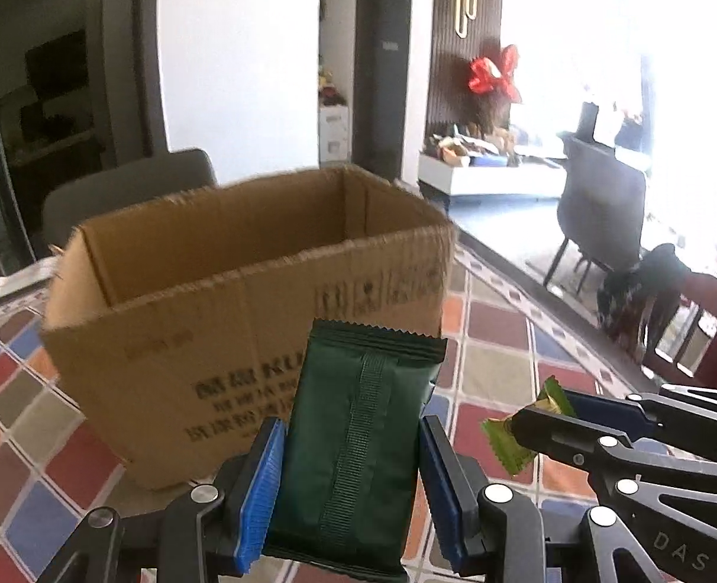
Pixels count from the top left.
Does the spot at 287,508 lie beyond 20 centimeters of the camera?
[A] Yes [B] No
[B]
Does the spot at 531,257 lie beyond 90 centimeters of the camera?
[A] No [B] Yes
[B]
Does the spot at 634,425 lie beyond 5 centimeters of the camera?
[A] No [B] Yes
[B]
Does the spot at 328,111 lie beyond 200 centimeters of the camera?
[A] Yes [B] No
[A]
